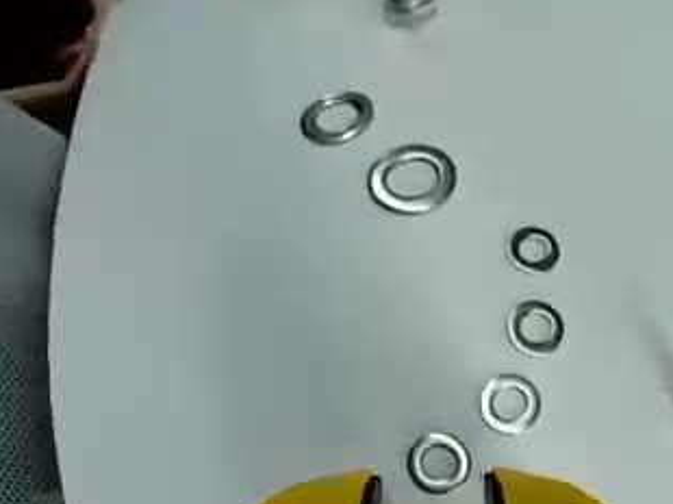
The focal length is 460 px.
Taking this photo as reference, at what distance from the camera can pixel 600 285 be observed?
146mm

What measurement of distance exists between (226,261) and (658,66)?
25.2 cm

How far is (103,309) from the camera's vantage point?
197mm

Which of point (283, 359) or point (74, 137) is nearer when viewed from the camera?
point (283, 359)

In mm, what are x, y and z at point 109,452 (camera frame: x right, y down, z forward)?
(-96, 79, 159)

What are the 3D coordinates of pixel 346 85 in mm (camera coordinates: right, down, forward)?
(3, -89, 236)

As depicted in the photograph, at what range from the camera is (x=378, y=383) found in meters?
0.15

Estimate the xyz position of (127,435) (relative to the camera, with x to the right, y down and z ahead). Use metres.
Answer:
(-0.087, 0.071, 0.161)

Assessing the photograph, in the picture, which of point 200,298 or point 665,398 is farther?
point 200,298

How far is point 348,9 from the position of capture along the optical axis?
284 millimetres

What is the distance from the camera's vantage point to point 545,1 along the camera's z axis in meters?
0.25

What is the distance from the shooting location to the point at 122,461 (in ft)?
0.51

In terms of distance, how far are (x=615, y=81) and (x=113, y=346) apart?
0.28 metres

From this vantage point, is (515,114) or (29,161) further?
(29,161)

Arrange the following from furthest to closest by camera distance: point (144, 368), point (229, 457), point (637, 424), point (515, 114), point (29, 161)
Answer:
point (29, 161) > point (515, 114) > point (144, 368) > point (229, 457) > point (637, 424)

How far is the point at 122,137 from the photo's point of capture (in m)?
0.27

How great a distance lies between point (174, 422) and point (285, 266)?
76 mm

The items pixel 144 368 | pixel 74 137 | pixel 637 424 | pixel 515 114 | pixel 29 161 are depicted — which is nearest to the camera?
pixel 637 424

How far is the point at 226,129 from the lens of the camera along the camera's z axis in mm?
240

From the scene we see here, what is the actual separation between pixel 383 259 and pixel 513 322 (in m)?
0.05

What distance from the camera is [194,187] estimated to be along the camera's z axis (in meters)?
0.22

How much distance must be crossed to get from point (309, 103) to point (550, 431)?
0.19 m

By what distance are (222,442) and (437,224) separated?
0.12m
